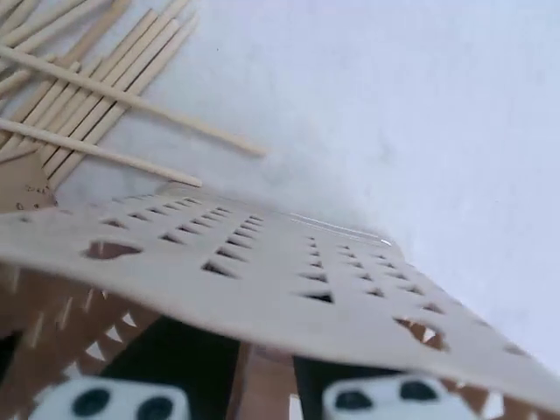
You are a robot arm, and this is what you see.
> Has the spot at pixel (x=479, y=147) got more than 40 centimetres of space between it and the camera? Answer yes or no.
no
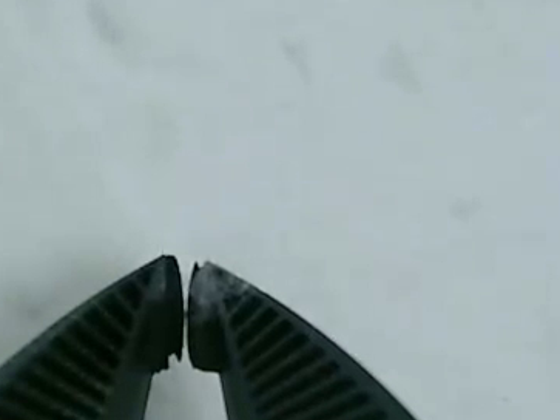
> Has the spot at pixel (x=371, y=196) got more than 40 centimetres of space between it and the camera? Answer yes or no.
no
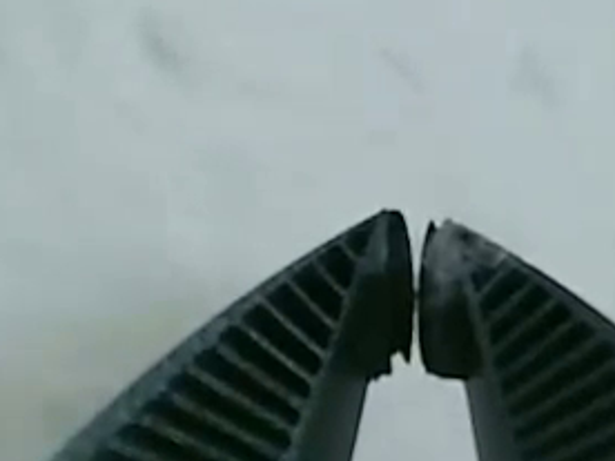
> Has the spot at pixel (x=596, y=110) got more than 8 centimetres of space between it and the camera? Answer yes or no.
yes
